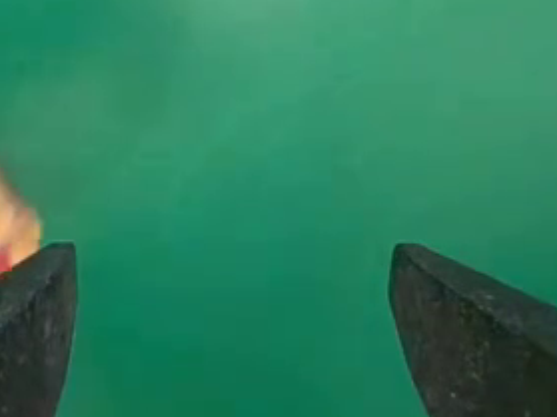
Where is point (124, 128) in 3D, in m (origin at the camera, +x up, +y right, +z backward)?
(0.034, -0.065, -0.265)

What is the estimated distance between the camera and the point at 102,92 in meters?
0.256

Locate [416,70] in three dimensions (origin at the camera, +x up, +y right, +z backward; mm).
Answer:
(63, 61, -300)

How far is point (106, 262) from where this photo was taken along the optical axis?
285 millimetres

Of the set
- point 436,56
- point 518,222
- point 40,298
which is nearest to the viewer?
point 40,298

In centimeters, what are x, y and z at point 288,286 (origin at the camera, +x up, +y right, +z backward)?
(-3.7, 0.3, -32.0)

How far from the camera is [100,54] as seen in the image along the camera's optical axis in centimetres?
25.0

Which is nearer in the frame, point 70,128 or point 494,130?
point 70,128

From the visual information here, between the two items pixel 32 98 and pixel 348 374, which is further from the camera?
pixel 348 374

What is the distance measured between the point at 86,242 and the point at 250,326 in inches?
3.64

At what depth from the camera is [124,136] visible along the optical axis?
26.6cm

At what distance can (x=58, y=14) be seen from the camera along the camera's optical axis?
239 mm

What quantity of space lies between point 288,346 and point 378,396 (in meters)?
0.064

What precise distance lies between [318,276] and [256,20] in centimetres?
12.8

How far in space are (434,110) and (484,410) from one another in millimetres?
239

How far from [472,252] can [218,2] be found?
183 millimetres

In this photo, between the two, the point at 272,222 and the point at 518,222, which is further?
the point at 518,222

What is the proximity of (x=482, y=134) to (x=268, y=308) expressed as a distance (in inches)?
5.17

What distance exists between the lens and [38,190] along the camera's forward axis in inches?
10.35

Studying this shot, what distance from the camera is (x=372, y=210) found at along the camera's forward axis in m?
0.320

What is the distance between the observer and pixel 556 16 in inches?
12.32

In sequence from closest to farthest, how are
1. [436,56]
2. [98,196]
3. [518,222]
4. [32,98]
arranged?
[32,98] → [98,196] → [436,56] → [518,222]

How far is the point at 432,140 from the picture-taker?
12.45 inches
